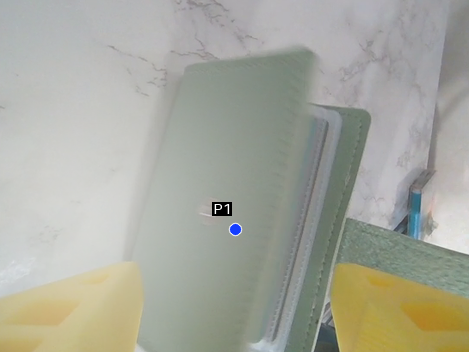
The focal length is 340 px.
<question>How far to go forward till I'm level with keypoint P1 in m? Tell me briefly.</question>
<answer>0.020 meters more.</answer>
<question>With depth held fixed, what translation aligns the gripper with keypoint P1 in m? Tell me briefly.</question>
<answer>Translate 0.001 meters to the left and 0.003 meters up.</answer>
